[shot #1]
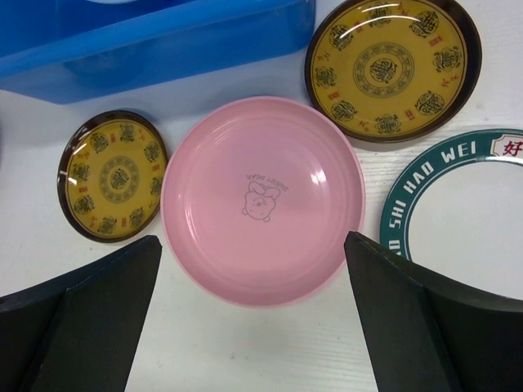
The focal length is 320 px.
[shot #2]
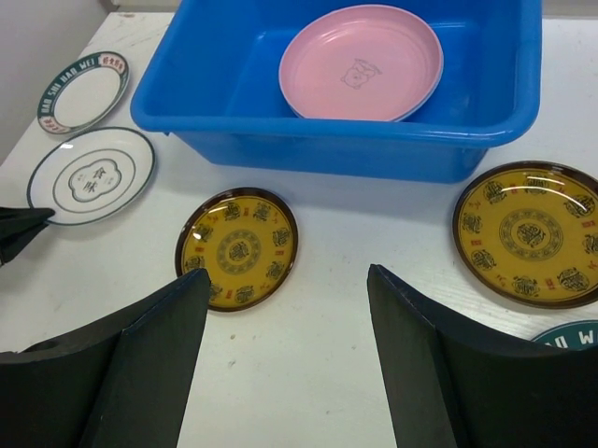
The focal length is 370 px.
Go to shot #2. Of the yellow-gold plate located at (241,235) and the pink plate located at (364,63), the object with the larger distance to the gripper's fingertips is the pink plate.
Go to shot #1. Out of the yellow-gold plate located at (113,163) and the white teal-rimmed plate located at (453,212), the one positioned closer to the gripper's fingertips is the white teal-rimmed plate.
